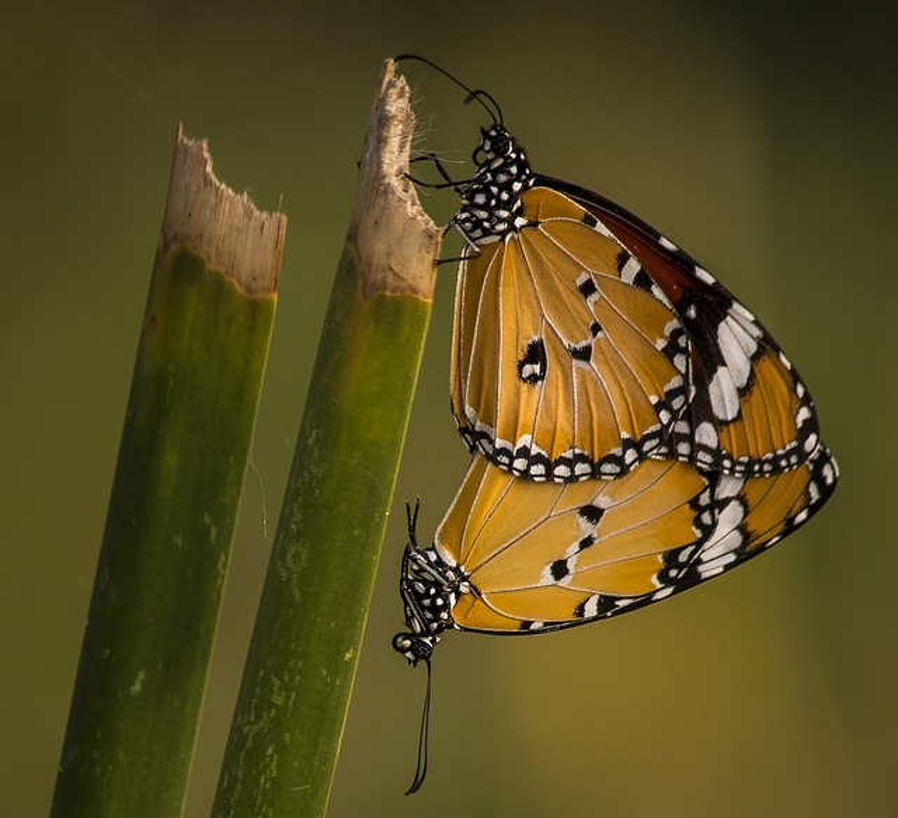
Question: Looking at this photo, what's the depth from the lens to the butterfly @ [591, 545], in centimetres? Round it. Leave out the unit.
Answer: 14

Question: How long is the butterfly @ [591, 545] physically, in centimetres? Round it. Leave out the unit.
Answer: 4

